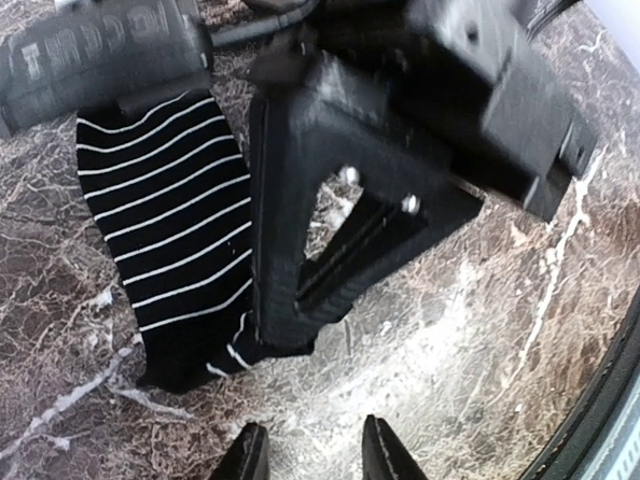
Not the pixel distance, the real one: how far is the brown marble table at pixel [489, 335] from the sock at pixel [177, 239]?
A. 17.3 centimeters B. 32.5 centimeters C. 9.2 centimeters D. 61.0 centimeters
A

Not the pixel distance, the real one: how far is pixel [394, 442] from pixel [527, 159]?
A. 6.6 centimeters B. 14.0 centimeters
A

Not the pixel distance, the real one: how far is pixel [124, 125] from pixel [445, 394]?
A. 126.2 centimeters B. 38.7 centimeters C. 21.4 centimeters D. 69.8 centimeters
C

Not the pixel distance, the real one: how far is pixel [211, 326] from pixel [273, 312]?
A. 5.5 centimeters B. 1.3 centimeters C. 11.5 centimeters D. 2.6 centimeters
A

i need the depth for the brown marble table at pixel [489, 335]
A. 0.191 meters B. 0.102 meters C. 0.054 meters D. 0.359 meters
A

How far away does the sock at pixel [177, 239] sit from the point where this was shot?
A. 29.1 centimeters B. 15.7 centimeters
B

